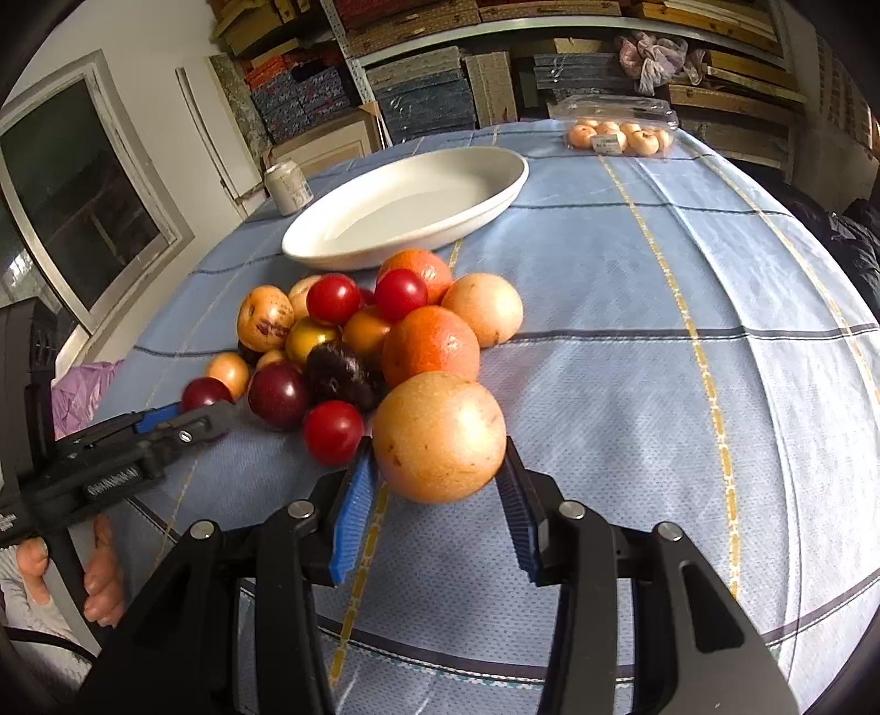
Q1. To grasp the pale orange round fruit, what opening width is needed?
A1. 42 mm

